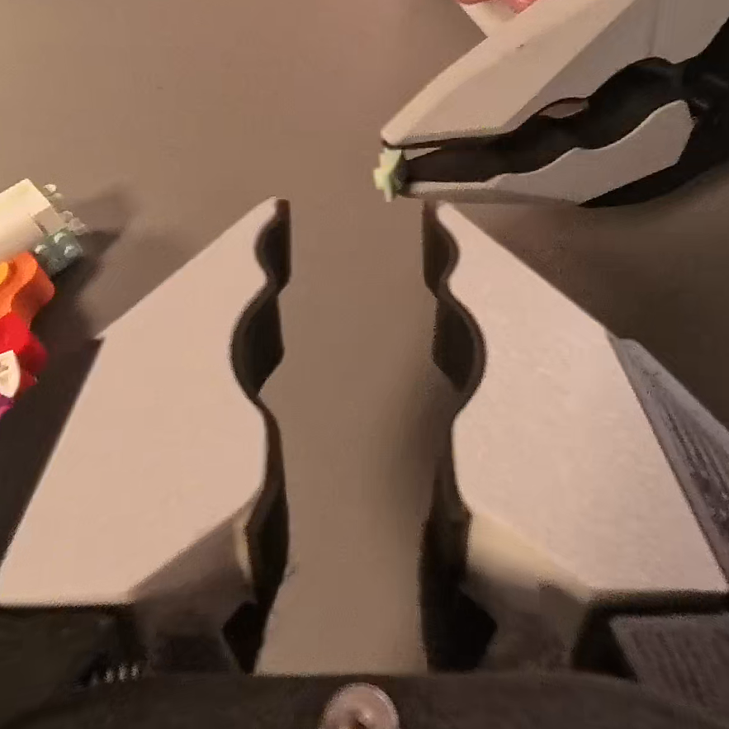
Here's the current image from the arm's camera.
Please tell me the depth of the surface at 41,527 as seen from the camera. Answer in cm. Just the number.
7.2
which is deeper the surface at 390,470 or the surface at 106,117
surface at 106,117
Calculate the distance from the surface at 164,486 to the surface at 106,117. Answer in cm. Just the number.
28.2
What distance is the surface at 78,328 from the camera at in cm? Just the number.
24.7
Depth estimate for the surface at 203,492, please. Answer in cm. Just the number.
7.5
need distance the surface at 41,527 to the surface at 78,328
Answer in cm. Just the number.
19.3
Quick check: how far is the surface at 203,492 from the surface at 482,324 in cm? Just the number.
4.6
Estimate the depth separation of the surface at 482,324 relative to the surface at 164,486. Answer in cm. Just the number.
2.2
